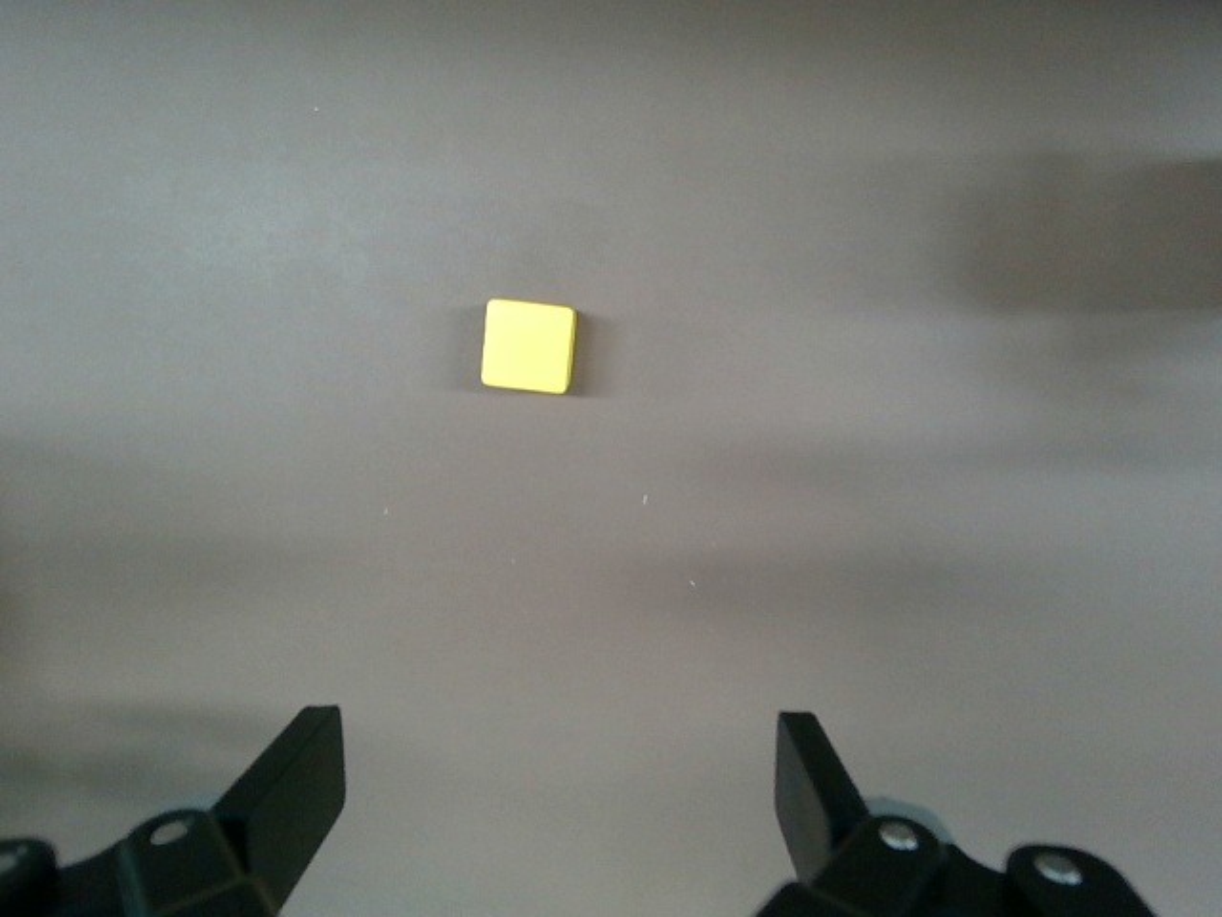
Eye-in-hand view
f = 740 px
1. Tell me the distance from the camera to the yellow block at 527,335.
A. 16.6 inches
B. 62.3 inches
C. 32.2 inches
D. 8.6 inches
A
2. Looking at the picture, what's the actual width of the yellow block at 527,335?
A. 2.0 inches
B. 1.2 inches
A
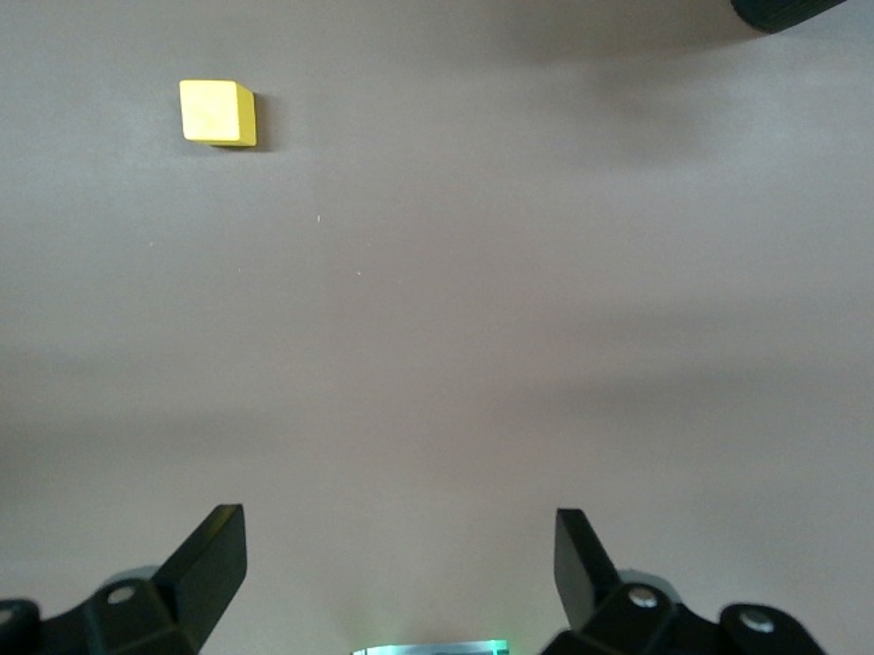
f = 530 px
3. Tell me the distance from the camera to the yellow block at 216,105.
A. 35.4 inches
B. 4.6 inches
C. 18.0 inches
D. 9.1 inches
C
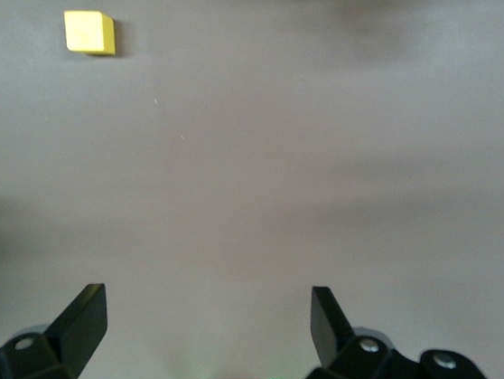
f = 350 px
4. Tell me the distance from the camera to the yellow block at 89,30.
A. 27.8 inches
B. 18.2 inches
B
